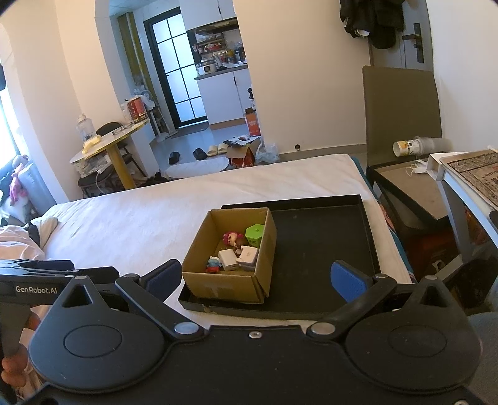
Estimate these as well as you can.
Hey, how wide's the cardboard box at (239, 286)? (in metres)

0.175 metres

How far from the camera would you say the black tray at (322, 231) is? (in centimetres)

56.1 centimetres

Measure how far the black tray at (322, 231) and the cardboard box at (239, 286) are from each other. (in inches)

10.6 inches

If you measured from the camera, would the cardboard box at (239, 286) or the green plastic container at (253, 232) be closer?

the cardboard box

